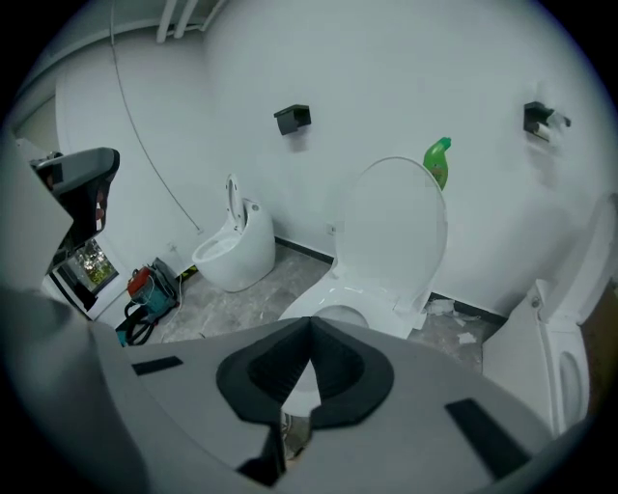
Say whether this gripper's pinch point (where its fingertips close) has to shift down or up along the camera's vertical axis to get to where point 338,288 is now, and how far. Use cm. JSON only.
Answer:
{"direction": "down", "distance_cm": 10.6}

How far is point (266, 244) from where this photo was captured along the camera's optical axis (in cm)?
110.0

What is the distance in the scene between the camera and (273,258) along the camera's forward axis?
4.096 ft

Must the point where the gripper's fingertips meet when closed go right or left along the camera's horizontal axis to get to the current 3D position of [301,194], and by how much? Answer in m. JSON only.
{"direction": "left", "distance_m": 0.053}

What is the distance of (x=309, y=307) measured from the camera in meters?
0.48

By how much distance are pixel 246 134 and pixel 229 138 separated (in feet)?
1.14

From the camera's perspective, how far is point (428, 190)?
0.29 metres

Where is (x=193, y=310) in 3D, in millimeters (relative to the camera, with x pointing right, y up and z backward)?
(-1013, -572, -1006)

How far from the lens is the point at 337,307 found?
47.3 centimetres

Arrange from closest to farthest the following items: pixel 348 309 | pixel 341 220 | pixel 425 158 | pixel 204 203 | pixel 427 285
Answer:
pixel 425 158, pixel 427 285, pixel 348 309, pixel 341 220, pixel 204 203

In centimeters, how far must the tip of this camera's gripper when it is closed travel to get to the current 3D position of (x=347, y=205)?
43.5

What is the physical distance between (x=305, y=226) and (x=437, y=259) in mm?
965

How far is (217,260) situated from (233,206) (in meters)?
0.47

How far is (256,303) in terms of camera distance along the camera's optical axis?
1.01 metres

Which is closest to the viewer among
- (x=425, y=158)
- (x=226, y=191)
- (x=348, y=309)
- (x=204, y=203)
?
(x=425, y=158)

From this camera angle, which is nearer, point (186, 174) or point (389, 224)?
point (389, 224)

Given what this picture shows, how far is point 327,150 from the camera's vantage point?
710 millimetres

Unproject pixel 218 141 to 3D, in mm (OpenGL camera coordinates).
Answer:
(-962, 1091, -1194)

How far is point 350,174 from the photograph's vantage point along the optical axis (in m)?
0.72

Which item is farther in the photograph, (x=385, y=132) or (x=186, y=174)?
(x=186, y=174)

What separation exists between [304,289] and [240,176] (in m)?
1.32

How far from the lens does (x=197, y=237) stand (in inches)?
54.08

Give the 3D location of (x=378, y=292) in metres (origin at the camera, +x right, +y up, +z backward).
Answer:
(0.238, -0.169, -0.469)

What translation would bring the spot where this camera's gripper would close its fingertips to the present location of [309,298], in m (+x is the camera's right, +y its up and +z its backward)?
(0.005, -0.140, -0.395)

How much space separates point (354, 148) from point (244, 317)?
124.3 cm

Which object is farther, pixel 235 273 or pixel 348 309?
pixel 235 273

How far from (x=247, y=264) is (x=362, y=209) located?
2.956ft
